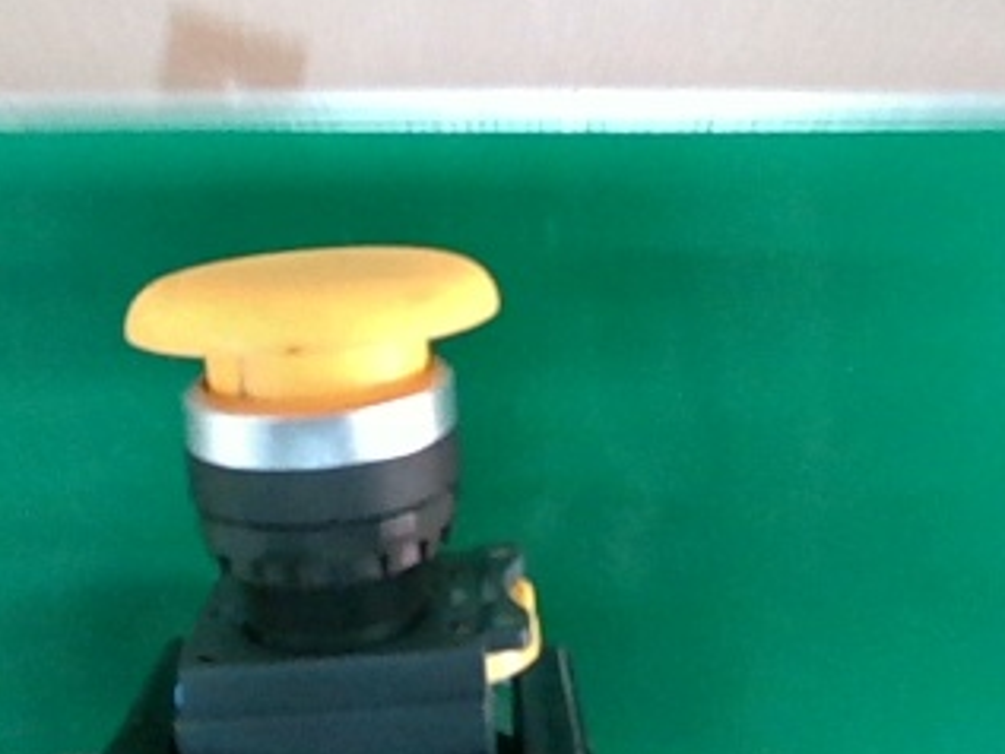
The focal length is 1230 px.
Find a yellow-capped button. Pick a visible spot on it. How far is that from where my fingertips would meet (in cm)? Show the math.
Where the fingertips would meet: pixel (374, 717), depth ≈ 16.4 cm
Yellow-capped button: pixel (302, 331), depth ≈ 13.0 cm
Ahead = object depth − fingertip depth = 13.0 − 16.4 = -3.4 cm
Right of the fingertips ≈ -0.5 cm
Down from the fingertips ≈ -5.3 cm
Straight-line distance = √(ahead² + right² + down²) = √((-3.4)² + (-0.5)² + (-5.3)²) = 6.3 cm
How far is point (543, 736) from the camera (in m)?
0.133
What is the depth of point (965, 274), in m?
0.186
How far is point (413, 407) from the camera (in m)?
0.130
